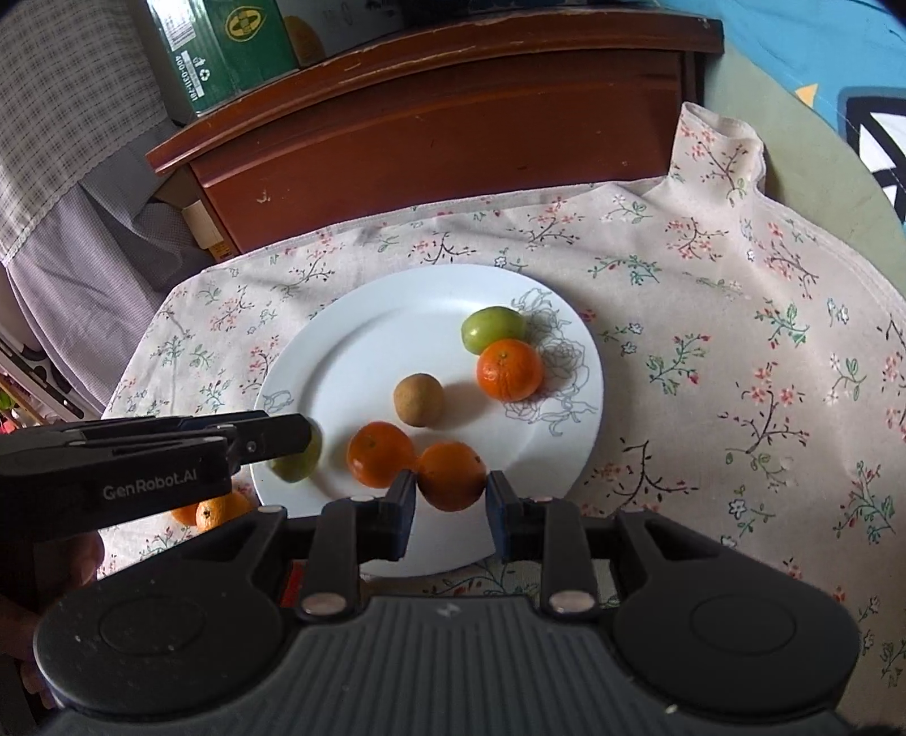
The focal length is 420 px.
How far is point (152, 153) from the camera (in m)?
0.276
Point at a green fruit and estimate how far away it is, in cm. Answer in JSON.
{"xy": [492, 330], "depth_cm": 22.4}
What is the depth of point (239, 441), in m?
0.145
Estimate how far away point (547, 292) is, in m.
0.247
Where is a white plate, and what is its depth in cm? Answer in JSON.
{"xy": [362, 362], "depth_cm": 26.4}
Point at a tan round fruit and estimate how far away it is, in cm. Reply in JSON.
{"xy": [419, 399], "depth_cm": 21.1}
